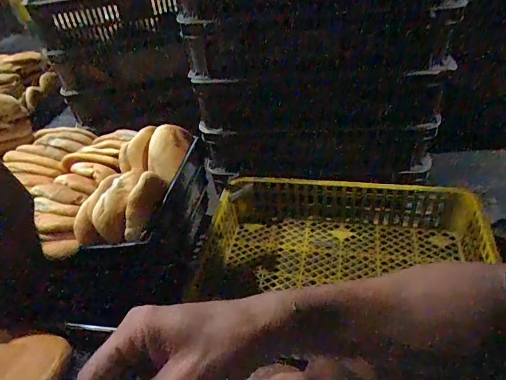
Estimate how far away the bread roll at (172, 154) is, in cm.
85.5
